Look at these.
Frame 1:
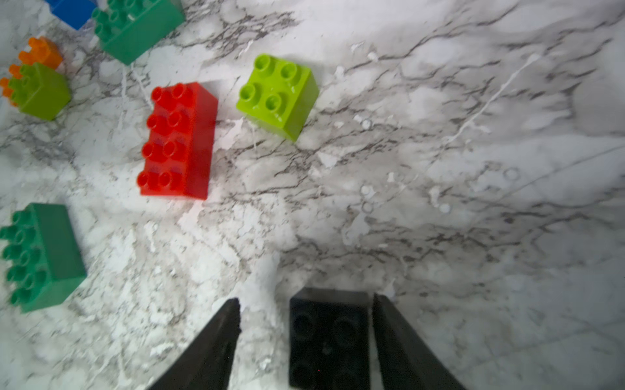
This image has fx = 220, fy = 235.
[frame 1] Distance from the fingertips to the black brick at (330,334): 1.5 centimeters.
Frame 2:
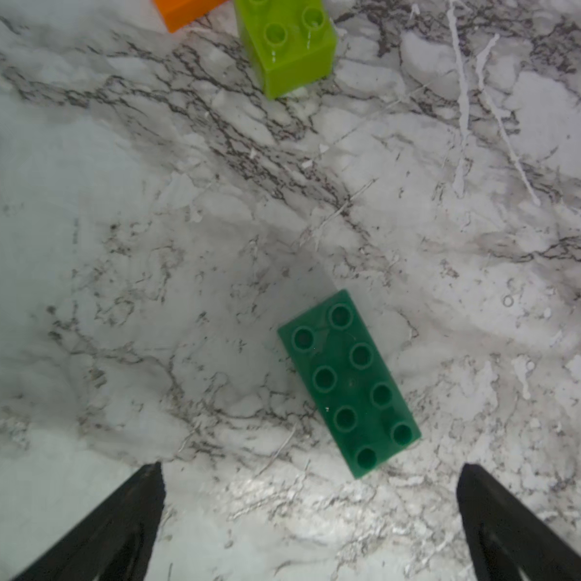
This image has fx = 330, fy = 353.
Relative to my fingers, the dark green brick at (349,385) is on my right.
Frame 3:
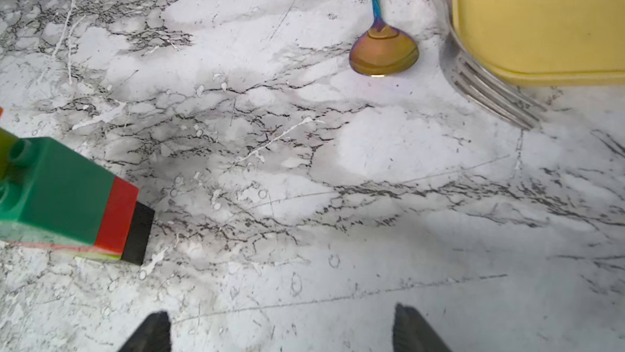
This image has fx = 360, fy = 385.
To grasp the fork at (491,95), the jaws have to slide right.
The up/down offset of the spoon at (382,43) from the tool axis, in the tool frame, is 3.7 centimeters up.
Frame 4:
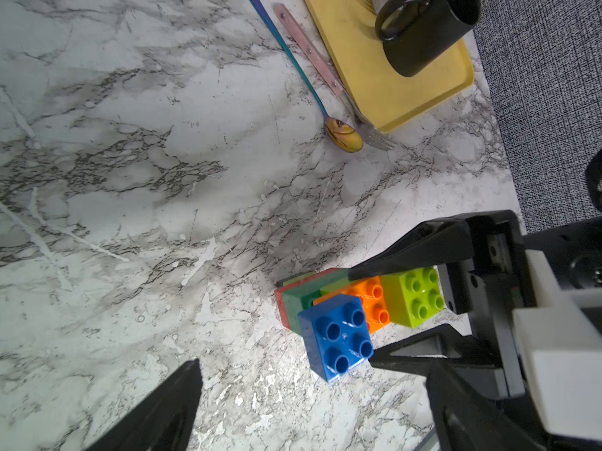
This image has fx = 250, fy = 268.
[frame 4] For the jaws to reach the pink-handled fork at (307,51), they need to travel 0.2 centimeters left, 13.0 centimeters up and 29.4 centimeters forward.
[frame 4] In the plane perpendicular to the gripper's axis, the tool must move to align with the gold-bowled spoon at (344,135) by 4.1 centimeters right and 4.7 centimeters up.
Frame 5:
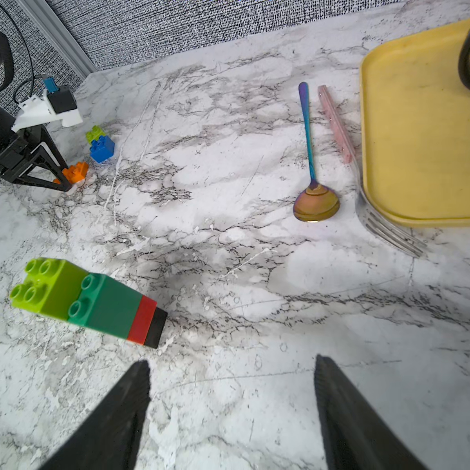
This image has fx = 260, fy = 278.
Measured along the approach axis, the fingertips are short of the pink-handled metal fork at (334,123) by 23.0 centimeters.
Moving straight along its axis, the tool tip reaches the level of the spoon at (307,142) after 23.2 centimeters.
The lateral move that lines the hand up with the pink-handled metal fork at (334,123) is 10.7 centimeters right.
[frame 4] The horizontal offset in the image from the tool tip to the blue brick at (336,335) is 1.4 centimeters right.
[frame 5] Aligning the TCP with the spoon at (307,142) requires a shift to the right.
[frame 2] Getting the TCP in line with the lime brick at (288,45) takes 0.6 centimeters left and 11.2 centimeters up.
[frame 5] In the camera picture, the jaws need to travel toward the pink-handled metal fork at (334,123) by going up.
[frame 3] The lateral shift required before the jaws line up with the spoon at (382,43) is 6.0 centimeters right.
